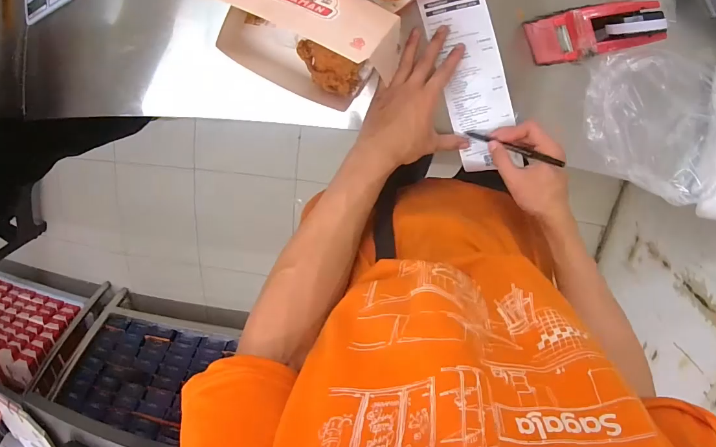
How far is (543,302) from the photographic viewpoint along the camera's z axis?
0.284 meters

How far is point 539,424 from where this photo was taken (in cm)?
19.8

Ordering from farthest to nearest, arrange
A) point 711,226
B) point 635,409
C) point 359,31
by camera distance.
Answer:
point 711,226 → point 359,31 → point 635,409

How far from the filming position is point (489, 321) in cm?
28.8

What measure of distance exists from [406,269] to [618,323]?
232 millimetres

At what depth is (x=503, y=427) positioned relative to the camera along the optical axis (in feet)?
0.636

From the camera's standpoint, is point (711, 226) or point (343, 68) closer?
point (343, 68)

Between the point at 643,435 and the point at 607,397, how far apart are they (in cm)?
3.9

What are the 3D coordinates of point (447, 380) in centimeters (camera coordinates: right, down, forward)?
(5.1, 9.5, 22.3)

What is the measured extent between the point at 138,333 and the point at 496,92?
5.366 feet

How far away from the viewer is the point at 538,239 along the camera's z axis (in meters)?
0.443

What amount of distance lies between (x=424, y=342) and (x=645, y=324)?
3.990 feet

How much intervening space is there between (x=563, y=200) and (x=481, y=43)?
0.208 metres

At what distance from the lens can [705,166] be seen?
418 mm

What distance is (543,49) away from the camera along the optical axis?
39.1cm

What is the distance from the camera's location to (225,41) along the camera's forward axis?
0.386m

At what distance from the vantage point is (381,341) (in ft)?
0.886

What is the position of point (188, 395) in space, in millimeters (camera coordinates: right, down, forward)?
(-157, 141, 300)

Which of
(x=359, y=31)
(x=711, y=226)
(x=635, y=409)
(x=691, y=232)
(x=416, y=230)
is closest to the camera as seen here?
(x=635, y=409)

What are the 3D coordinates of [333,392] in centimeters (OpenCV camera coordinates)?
(-2.1, 10.7, 24.1)

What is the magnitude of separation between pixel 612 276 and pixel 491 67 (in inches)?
47.46

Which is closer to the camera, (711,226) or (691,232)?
(711,226)
